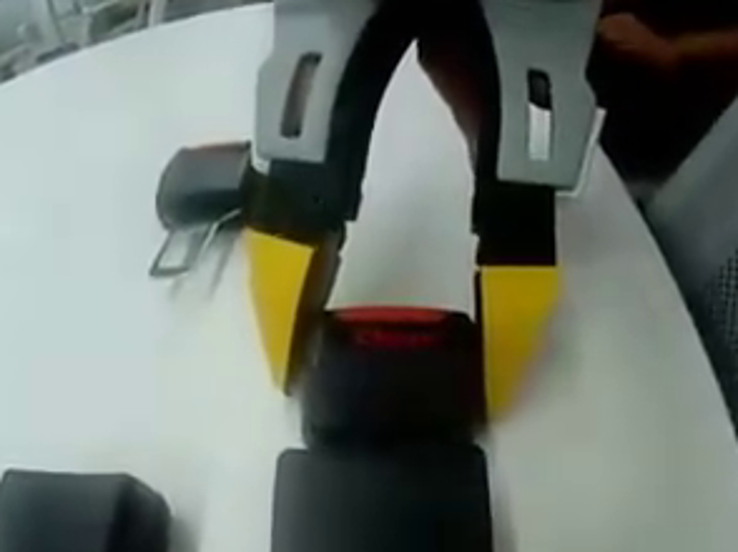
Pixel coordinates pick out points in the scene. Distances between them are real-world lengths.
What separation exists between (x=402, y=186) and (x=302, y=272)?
0.11m

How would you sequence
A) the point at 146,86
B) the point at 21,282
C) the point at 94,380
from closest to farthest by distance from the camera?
the point at 94,380 → the point at 21,282 → the point at 146,86

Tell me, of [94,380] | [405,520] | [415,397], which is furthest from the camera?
[94,380]

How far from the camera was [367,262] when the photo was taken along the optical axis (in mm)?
211

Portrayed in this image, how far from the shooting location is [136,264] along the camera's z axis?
0.729 ft

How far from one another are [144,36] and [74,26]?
2.77 meters

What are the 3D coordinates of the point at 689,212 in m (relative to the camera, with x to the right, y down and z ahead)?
(0.147, -0.040, 0.218)

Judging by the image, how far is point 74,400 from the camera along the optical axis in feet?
0.56

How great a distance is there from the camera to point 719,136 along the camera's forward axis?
20.2cm

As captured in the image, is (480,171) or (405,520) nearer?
(405,520)

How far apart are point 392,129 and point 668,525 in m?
0.24

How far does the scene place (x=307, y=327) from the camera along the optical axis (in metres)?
0.16

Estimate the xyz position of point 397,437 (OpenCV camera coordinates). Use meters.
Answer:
(0.007, 0.041, 0.130)

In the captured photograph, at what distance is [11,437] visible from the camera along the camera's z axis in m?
0.16

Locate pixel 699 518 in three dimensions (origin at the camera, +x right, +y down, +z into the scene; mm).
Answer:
(103, 67, 128)

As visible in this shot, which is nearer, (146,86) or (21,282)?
(21,282)

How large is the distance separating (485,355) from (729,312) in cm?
13.0

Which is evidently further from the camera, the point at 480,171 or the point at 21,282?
the point at 21,282

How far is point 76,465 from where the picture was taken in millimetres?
150

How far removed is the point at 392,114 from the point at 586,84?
0.18 metres

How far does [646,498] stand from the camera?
0.13m

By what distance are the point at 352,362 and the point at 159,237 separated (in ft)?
0.45

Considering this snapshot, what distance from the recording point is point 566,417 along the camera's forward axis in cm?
15.6
